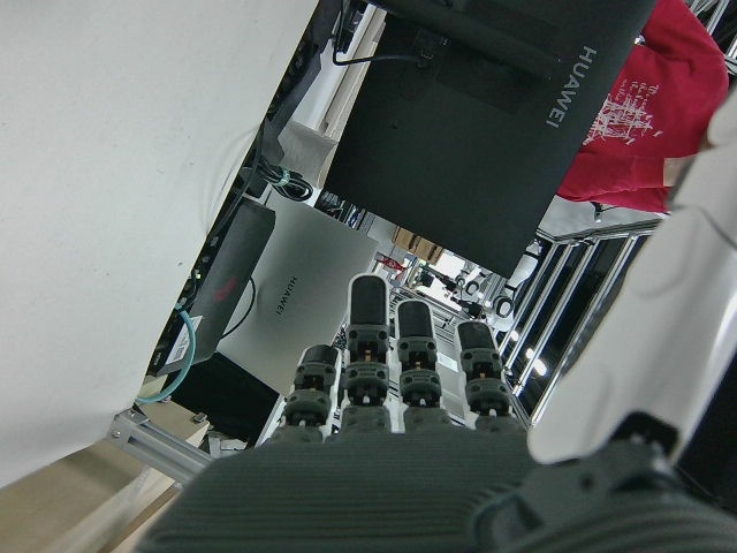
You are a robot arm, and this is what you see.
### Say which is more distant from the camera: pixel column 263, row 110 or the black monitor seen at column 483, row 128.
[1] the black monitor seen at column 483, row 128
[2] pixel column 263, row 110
1

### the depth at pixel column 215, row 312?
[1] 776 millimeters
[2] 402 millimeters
1

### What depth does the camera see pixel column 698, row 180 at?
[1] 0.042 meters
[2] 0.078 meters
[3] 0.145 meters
2

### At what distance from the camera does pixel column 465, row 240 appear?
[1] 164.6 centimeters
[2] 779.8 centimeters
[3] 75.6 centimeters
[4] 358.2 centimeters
3

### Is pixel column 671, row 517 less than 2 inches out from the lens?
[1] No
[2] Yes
1

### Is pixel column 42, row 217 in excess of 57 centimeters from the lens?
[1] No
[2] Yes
1

